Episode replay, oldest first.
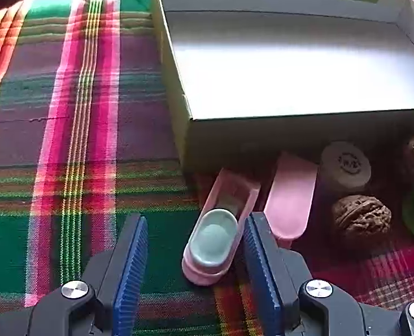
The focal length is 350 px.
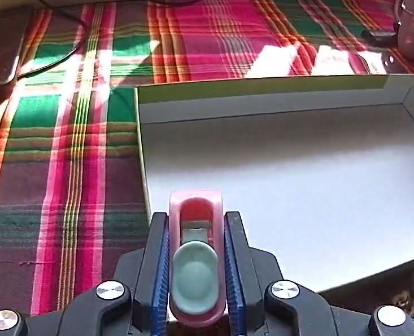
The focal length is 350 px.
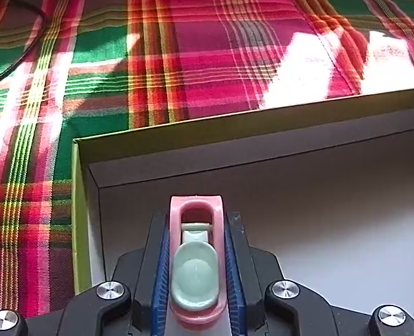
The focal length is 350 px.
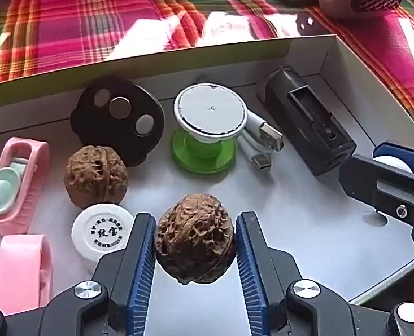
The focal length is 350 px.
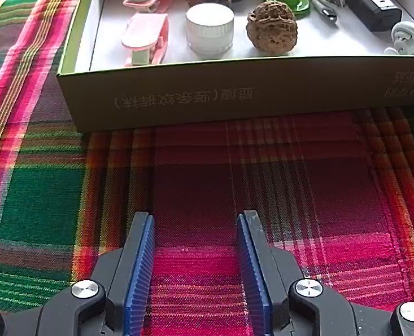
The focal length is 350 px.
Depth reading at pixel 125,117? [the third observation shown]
16.9 centimetres
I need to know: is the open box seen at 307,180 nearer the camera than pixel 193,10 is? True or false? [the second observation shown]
True
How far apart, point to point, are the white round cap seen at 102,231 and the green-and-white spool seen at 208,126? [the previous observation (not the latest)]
6.2 centimetres
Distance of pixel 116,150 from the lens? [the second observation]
22.4 centimetres
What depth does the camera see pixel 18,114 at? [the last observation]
16.3 centimetres
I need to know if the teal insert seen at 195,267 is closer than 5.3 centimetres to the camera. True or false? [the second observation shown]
False
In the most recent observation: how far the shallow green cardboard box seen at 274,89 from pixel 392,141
6.6 centimetres
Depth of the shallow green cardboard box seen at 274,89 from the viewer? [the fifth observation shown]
14.5 centimetres
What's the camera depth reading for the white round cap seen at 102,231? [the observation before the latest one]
12.8 centimetres
